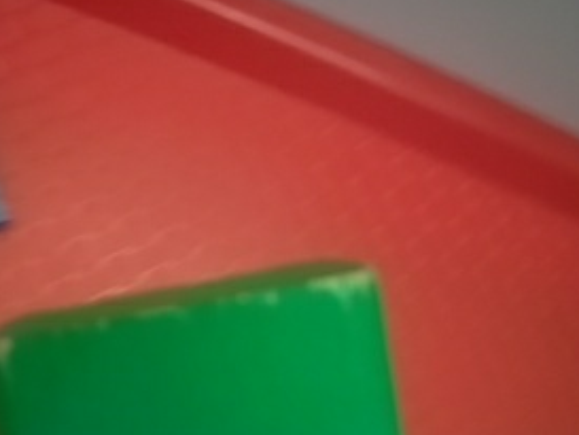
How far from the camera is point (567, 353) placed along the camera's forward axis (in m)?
0.22

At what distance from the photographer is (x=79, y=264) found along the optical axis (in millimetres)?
174

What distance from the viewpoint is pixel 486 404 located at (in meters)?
0.21

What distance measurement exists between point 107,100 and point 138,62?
0.044ft

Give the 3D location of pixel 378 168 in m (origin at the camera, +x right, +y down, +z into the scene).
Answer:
(0.025, -0.014, 0.205)

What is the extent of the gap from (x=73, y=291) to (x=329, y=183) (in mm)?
76

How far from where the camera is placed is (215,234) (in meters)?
0.19

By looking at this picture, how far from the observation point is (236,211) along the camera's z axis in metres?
0.19

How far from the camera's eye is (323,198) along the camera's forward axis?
0.20 metres

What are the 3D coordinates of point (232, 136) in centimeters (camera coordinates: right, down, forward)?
(-1.5, -2.2, 19.2)

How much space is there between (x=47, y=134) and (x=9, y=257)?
1.29 inches

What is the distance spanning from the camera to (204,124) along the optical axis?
0.19 metres

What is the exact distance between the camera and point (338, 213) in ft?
0.66

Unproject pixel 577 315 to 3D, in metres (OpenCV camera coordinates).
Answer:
(0.090, 0.030, 0.220)

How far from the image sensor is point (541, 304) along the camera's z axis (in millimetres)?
217
